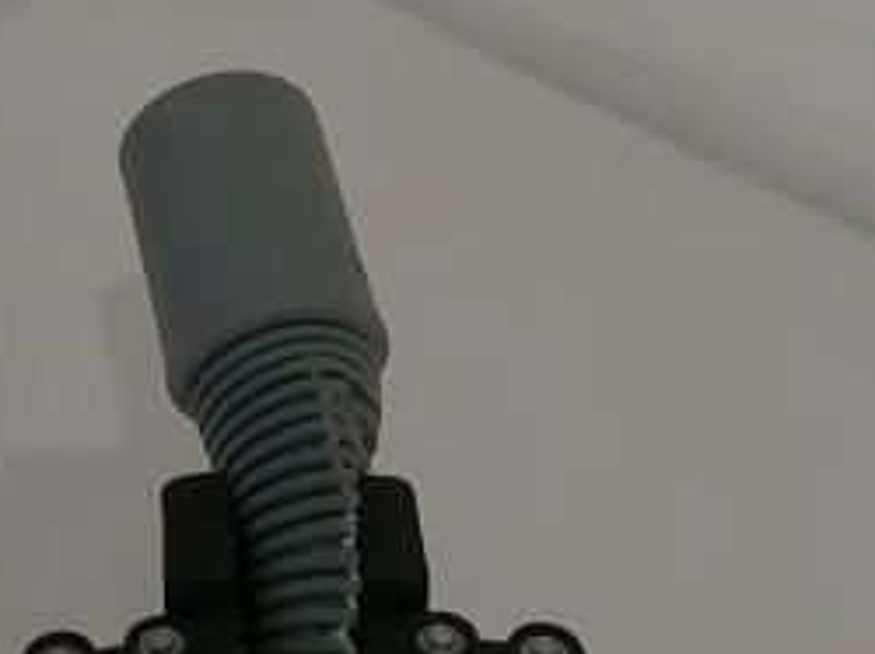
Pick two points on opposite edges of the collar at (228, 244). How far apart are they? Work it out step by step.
Actual size ≈ 2.8 cm
Edge pixels: (144, 264), (349, 217)
Size in pixels = √((349 - 144)² + (264 - 217)²) = 210 px
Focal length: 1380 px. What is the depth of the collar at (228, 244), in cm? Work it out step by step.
Depth = focal length · actual size / size in pixels = 1380 · 2.8 / 210 = 18.4 cm
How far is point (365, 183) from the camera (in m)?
0.333
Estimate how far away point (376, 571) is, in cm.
15.8
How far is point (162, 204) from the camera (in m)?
0.185
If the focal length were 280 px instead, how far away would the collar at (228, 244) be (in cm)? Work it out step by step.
Depth = focal length · actual size / size in pixels = 280 · 2.8 / 210 = 3.7 cm
